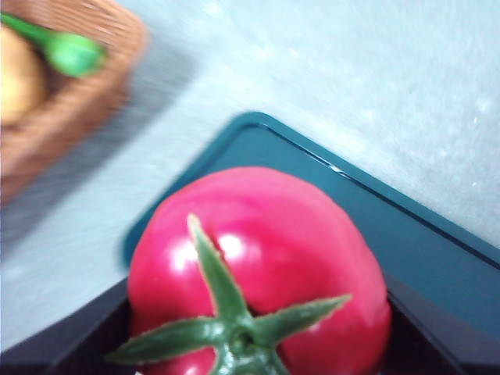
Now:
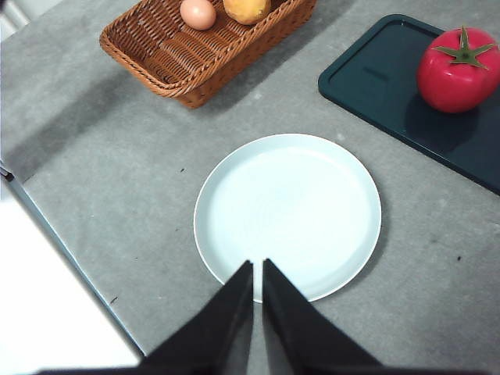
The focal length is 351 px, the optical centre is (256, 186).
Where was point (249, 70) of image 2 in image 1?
[9, 212]
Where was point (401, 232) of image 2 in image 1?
out of view
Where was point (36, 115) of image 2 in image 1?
out of view
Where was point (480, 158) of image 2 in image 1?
out of view
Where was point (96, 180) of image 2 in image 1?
out of view
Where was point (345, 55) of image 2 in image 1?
[172, 191]
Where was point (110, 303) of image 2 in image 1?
out of view
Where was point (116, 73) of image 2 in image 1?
out of view
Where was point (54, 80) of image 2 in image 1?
out of view
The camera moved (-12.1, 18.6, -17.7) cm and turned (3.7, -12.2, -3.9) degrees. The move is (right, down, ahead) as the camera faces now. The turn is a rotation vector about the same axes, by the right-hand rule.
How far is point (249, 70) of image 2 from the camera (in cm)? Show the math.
Same point in image 1: (9, 212)
Lens distortion: small
Corrected for the turn = (9, 212) rotated by (-3.7, 12.2, 3.9) degrees = (105, 218)
Disparity in y = 218 - 70 = 148 px
Pixels from centre = 218 - 186 = 32 px
Depth = (focal length * move down - pixels from centre * move ahead) / disparity = (351 * 18.6 - 32 * (-17.7)) / 148 = (6528.6 - (-566.4)) / 148 = 7095 / 148 = 47.9 cm
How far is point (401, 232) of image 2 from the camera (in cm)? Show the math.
Same point in image 1: out of view, so can't triangulate
Estimated depth: about 33.5 cm
